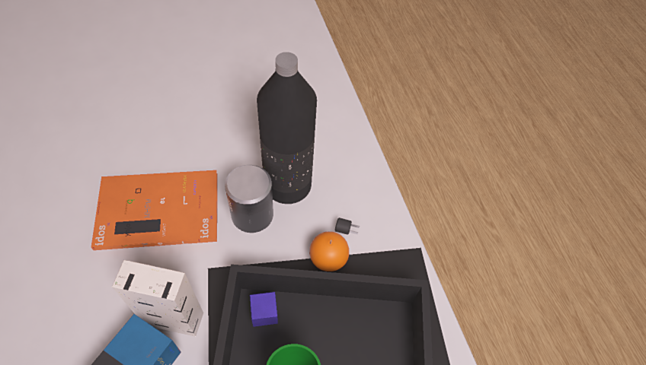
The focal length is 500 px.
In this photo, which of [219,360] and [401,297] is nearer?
[219,360]

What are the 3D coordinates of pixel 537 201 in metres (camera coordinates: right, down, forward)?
(0.800, 0.070, 1.882)

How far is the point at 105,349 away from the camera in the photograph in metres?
0.692

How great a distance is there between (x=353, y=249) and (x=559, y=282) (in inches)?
45.32

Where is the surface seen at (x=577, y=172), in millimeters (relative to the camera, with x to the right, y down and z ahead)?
(987, -37, 1960)

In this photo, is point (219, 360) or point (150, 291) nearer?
point (150, 291)

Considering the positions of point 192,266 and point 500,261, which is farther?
point 500,261

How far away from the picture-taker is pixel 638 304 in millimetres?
1686

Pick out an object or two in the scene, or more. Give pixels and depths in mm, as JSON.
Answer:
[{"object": "bottle", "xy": [287, 130], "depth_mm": 727}, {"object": "plug", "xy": [345, 226], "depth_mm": 866}, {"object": "book", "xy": [156, 210], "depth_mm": 875}, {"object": "can", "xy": [250, 198], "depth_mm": 786}]

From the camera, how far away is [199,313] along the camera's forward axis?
30.46 inches

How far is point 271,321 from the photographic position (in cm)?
77.4

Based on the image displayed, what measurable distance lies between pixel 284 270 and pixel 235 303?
0.296 feet

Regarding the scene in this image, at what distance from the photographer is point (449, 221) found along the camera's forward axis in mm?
1815

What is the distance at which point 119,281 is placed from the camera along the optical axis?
2.107 ft

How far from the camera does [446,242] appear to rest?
1.769 m

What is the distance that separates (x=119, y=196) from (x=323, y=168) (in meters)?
0.369

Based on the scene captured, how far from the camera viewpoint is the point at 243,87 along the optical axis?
1.053 meters

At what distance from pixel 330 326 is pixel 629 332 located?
131.7 centimetres
